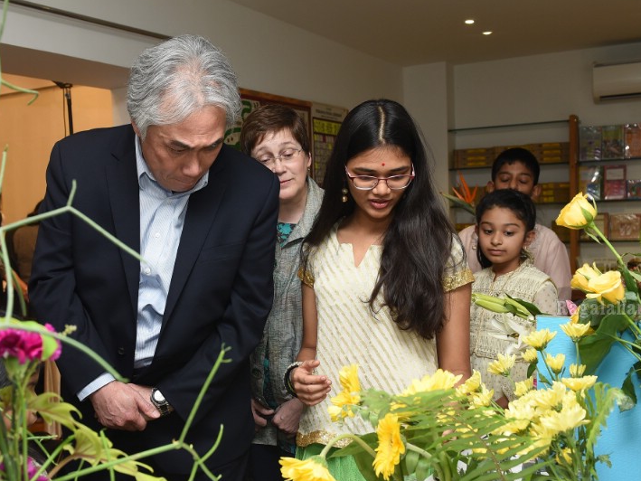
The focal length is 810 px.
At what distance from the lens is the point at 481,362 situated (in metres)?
2.75

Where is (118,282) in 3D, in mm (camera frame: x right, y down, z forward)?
(-443, 92, 1745)

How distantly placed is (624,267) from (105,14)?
139 inches

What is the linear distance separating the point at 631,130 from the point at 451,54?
1643 millimetres

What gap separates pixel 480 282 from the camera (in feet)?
10.3

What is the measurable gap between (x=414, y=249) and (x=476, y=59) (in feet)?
20.3

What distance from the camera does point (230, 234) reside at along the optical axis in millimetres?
1818

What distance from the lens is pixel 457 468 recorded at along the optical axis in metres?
1.07

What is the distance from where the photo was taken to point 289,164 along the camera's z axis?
87.9 inches

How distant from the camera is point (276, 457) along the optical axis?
7.21 ft

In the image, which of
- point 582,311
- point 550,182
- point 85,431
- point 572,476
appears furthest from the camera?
point 550,182

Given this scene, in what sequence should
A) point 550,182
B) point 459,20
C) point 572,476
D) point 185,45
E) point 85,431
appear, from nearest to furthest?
point 85,431 → point 572,476 → point 185,45 → point 459,20 → point 550,182

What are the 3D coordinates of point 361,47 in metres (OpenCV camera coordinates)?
(0.33, -1.61, 6.93)

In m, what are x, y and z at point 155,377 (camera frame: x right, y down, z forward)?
(-0.37, 0.31, 1.79)

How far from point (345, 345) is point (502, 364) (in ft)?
2.15

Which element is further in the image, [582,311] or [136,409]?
[136,409]

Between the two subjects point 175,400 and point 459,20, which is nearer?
point 175,400

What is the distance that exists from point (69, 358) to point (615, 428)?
1106mm

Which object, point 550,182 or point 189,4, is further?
point 550,182

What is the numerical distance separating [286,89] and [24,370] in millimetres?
5485

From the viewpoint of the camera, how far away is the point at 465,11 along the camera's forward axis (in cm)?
586

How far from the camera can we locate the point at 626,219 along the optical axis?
7.20m

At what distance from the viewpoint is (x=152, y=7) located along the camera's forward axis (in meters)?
4.56
